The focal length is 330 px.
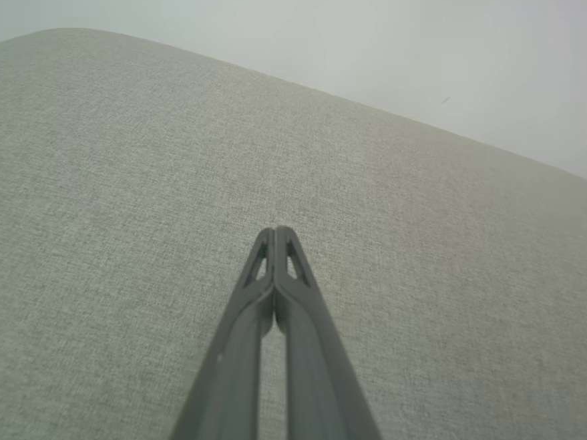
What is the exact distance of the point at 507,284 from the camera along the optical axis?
22.9 centimetres

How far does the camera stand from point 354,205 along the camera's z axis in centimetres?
23.8

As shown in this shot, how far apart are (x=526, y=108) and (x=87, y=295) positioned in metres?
0.721

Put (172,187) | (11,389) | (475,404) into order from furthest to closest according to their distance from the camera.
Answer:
(172,187), (475,404), (11,389)

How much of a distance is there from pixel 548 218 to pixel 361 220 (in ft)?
0.690

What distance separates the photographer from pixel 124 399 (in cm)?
12.3

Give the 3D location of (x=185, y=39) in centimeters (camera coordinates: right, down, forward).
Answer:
(-18.6, -31.5, 55.0)

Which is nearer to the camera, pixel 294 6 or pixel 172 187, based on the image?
pixel 172 187

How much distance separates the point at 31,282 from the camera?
0.140 meters

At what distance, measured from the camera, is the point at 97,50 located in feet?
1.086

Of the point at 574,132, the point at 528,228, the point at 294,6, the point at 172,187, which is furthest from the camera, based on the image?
the point at 574,132

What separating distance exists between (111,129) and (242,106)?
0.121m

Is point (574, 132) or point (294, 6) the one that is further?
point (574, 132)

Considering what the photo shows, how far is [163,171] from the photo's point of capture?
0.208m

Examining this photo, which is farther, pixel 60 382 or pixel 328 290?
pixel 328 290

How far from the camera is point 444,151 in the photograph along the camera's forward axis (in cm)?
36.3

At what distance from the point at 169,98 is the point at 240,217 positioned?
154 mm

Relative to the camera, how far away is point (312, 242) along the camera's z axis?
0.202m

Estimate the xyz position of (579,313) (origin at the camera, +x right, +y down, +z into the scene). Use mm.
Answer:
(201, 66, 230)

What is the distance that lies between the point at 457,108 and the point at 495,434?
574 mm

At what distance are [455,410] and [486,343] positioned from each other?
0.050 m

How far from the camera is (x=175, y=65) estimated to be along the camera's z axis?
346 mm

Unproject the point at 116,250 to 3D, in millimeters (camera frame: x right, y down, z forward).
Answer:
(-92, 16, 161)
